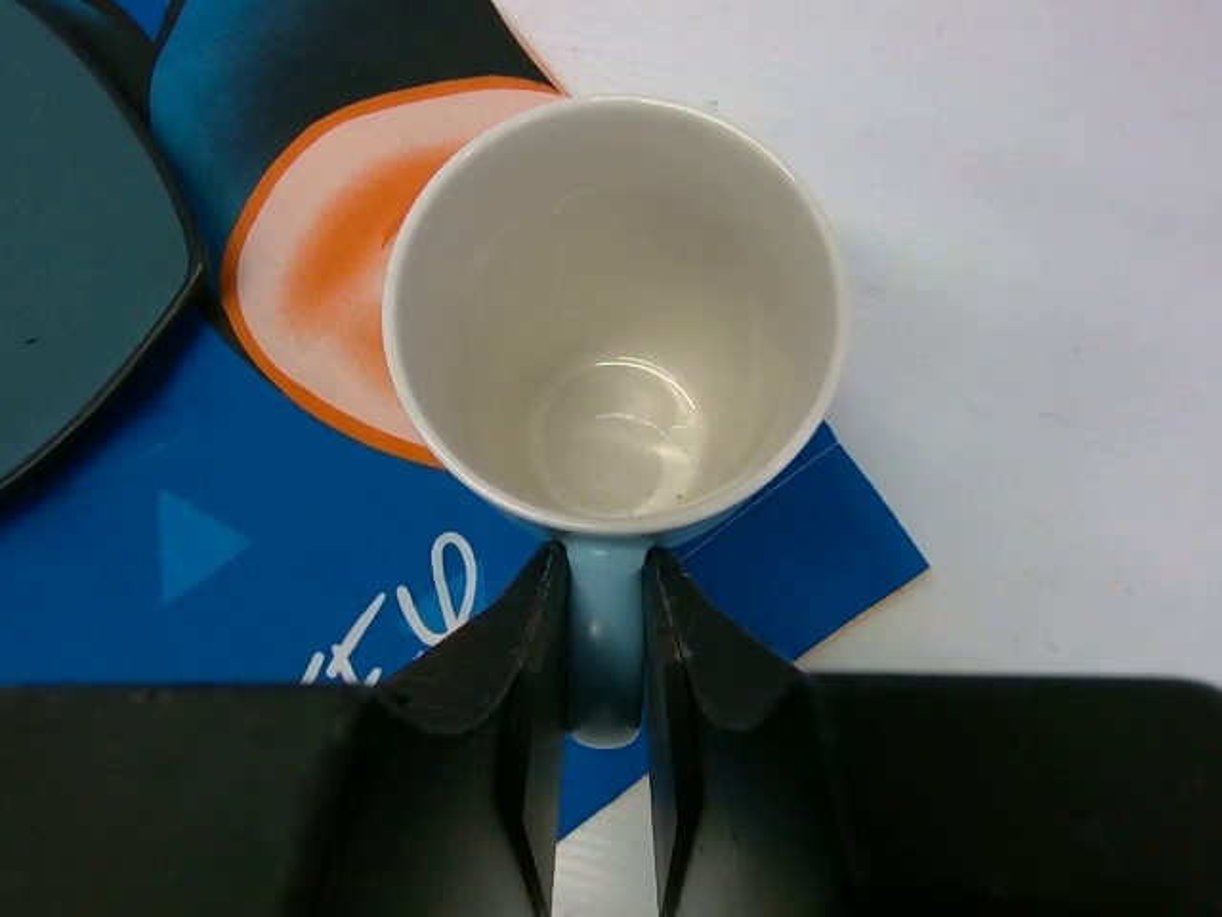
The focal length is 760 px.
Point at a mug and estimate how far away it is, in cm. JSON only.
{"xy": [615, 306], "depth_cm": 17.3}
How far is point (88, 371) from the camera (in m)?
0.23
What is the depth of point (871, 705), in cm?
3.3
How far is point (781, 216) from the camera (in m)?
0.14
